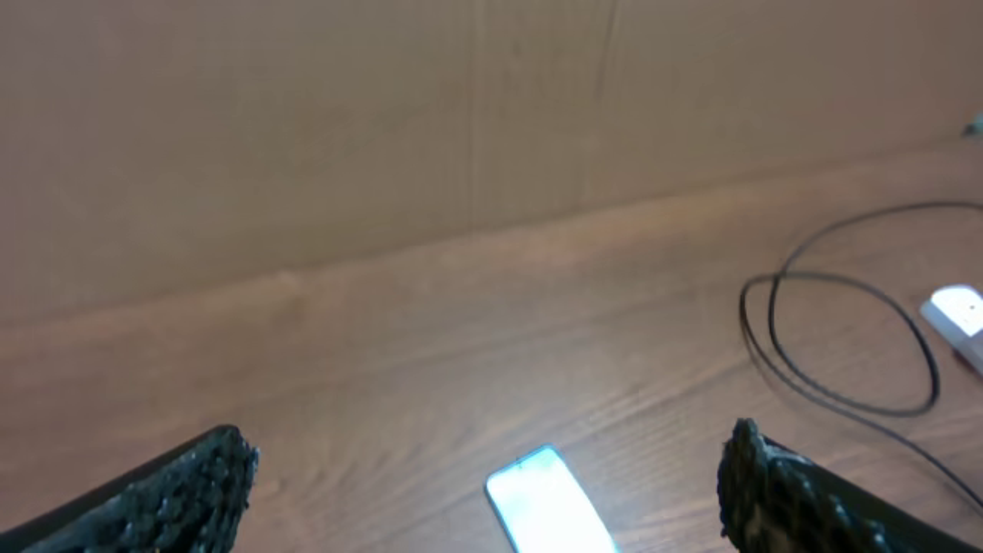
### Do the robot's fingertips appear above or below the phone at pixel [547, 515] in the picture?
Above.

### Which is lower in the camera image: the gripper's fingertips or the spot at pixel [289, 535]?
The spot at pixel [289, 535].

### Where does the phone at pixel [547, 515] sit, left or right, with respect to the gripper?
right

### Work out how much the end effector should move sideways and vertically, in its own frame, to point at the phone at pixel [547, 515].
2.0 in to the right; 12.2 in down.

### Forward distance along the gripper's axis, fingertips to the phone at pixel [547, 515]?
Approximately 9.2 in.

